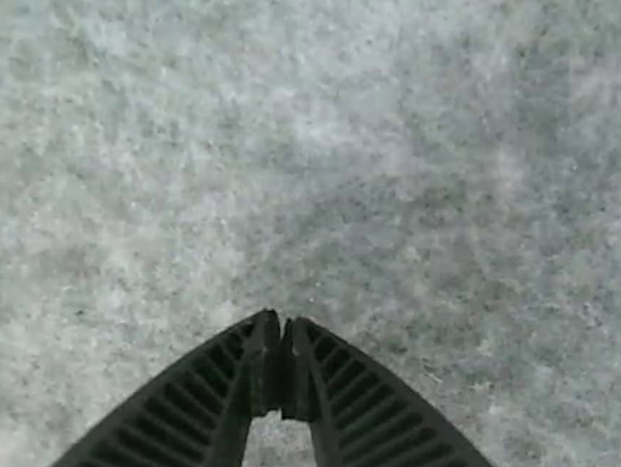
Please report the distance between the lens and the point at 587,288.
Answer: about 14 centimetres
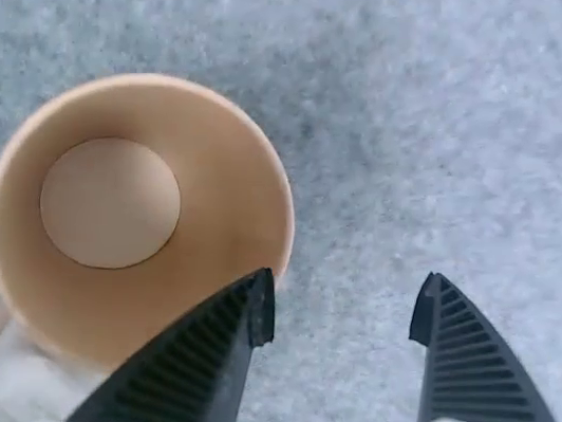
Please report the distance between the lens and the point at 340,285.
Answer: about 26 centimetres
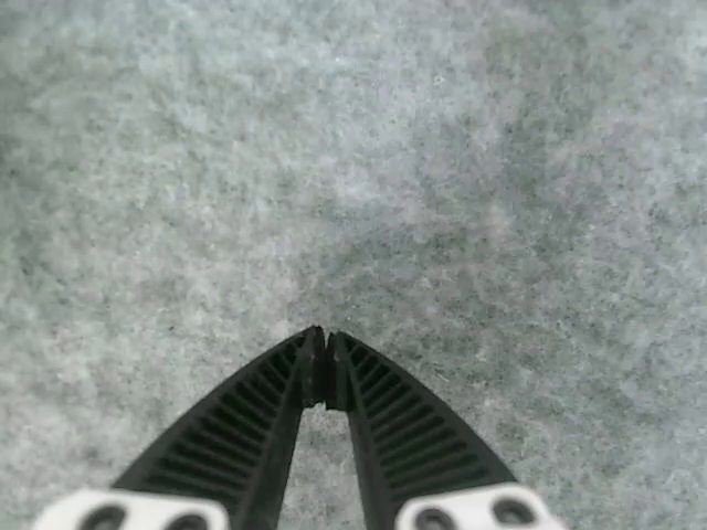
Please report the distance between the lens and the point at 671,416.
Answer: about 14 centimetres
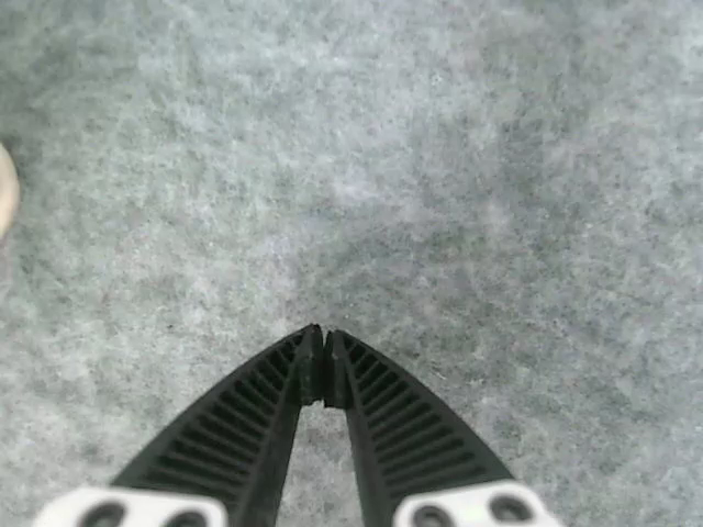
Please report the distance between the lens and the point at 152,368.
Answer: about 13 centimetres
